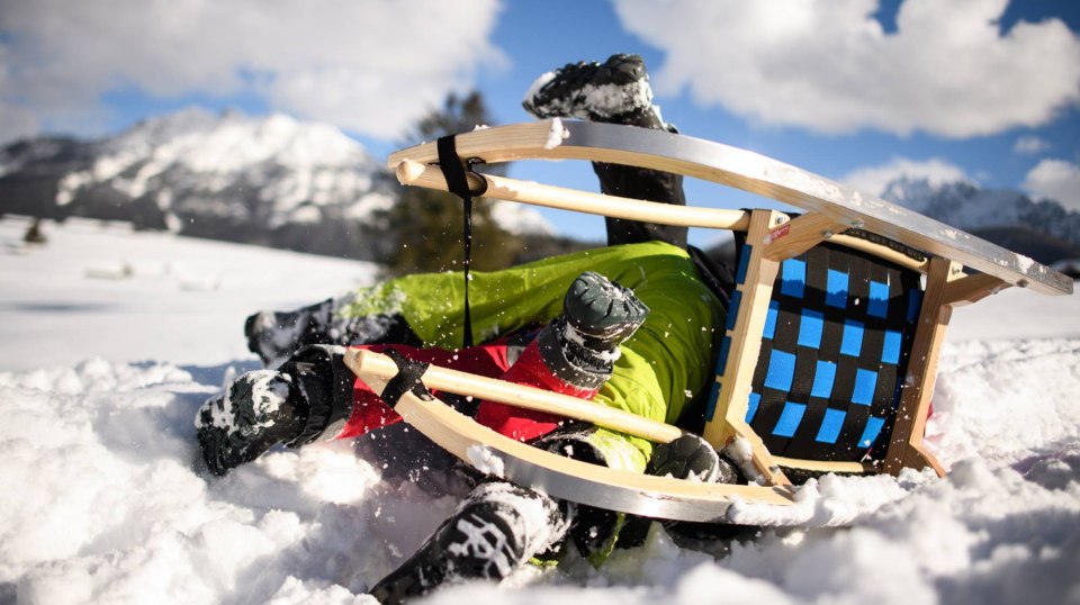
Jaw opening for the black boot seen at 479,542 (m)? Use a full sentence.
A grasp on the black boot seen at 479,542 requires a jaw opening of about 0.108m.
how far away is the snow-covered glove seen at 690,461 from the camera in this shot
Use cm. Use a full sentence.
The depth of the snow-covered glove seen at 690,461 is 117.4cm.
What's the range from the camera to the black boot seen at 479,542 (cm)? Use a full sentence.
From the viewpoint of this photo, the black boot seen at 479,542 is 96.6cm away.
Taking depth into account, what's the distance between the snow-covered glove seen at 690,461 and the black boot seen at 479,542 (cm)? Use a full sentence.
The estimated distance from the black boot seen at 479,542 to the snow-covered glove seen at 690,461 is 38.0cm.
